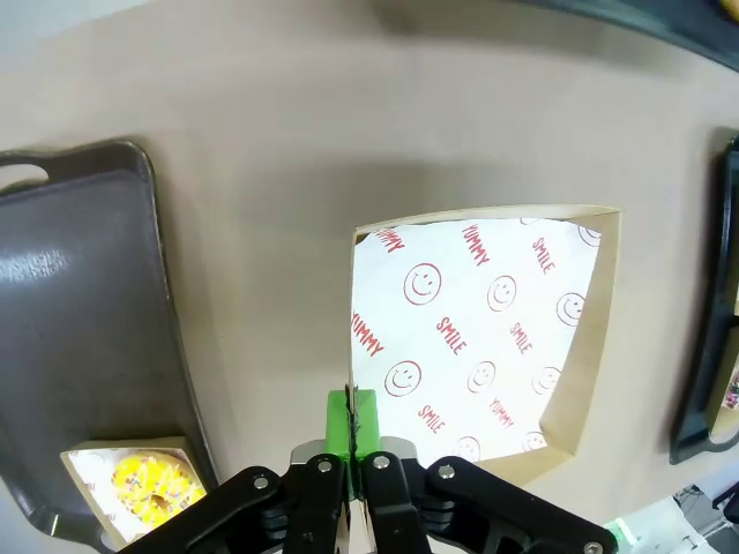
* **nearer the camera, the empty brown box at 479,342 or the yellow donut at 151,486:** the empty brown box
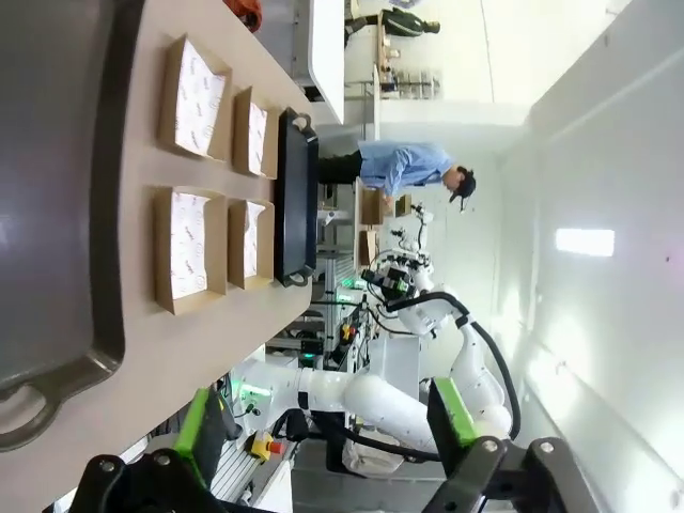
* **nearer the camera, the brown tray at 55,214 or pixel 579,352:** the brown tray at 55,214
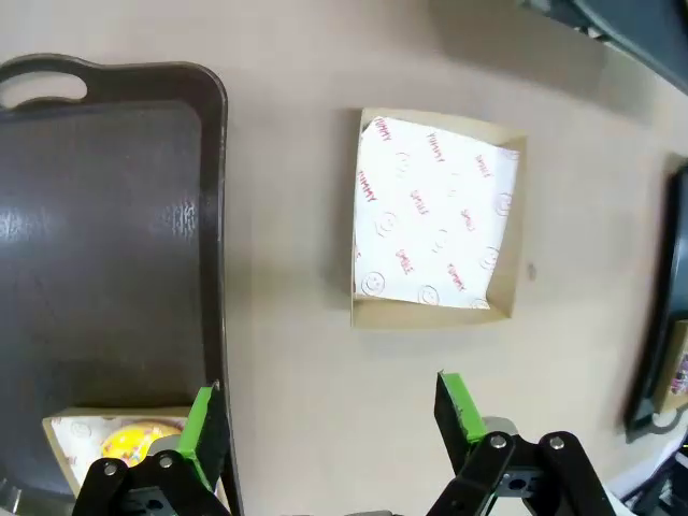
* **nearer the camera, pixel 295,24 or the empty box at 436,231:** pixel 295,24
